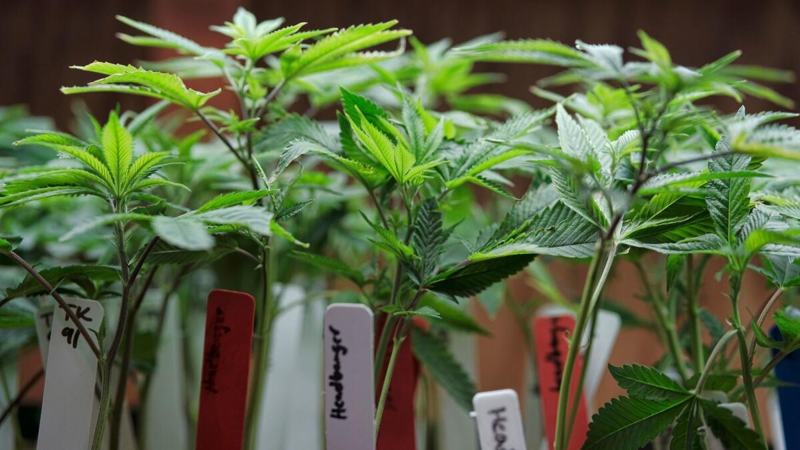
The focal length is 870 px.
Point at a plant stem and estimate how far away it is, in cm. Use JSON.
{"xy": [261, 350], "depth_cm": 34.4}
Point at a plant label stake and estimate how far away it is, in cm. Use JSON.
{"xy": [69, 379], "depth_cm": 30.8}
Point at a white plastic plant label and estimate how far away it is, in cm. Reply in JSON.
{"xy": [601, 350], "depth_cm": 38.9}
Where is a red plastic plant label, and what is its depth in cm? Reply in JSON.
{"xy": [225, 371], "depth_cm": 32.4}
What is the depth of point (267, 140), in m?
0.333
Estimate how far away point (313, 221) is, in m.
0.439
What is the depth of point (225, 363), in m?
0.325
